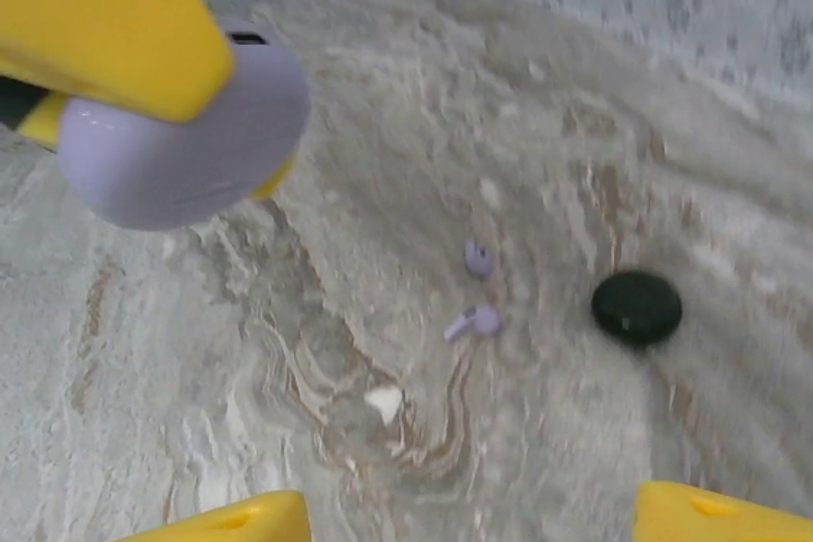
Sweeping the black round disc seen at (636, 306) away from the tiny pale lavender earbud seen at (482, 319) means moving it which way in the image, right or left?
[1] left
[2] right
2
A hand reaching in from which edge of the photo is less likely to knock the pale lavender round case seen at (149, 175), left or right?
[1] left
[2] right
2
To carry the black round disc over to the tiny pale lavender earbud seen at (482, 319), should the arm head toward the left side of the frame?
[1] no
[2] yes
2
